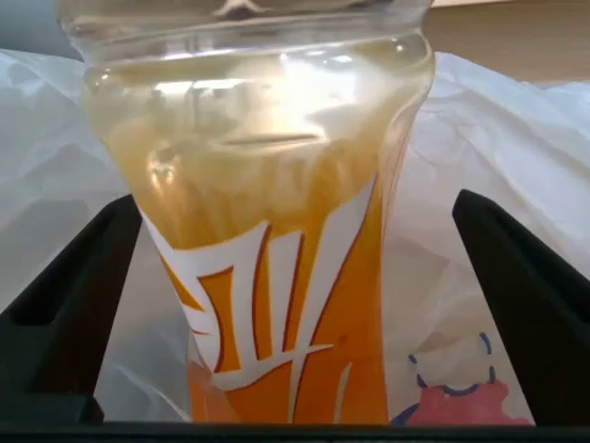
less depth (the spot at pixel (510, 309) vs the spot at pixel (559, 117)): the spot at pixel (510, 309)
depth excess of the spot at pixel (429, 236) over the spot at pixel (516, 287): 69 mm
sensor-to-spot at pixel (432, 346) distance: 189 mm
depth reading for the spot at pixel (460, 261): 171 mm
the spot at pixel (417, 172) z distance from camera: 154 mm
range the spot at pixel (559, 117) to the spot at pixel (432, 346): 108 mm
